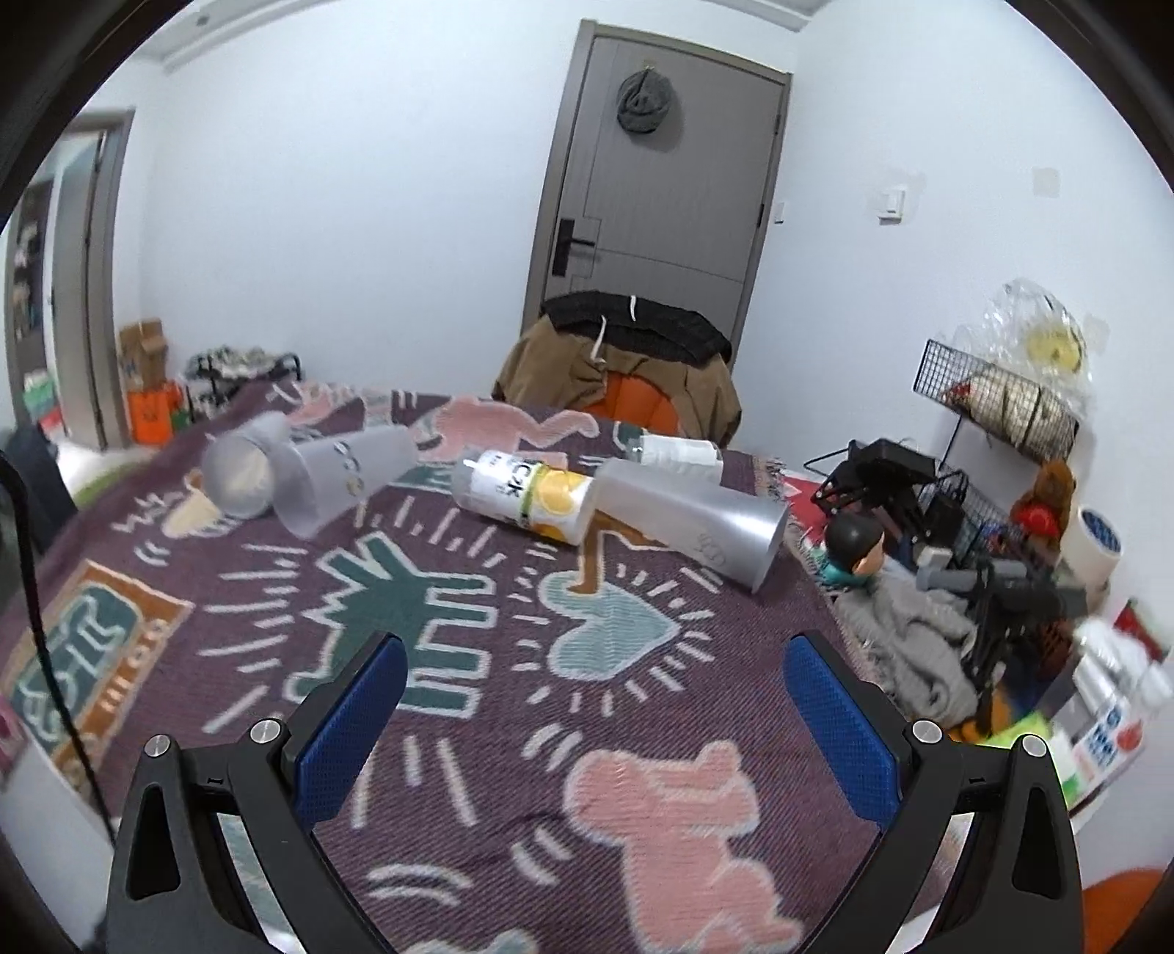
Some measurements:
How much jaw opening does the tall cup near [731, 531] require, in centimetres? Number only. 6.9
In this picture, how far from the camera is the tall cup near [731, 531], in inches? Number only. 14.6
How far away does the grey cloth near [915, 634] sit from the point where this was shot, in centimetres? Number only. 30.8
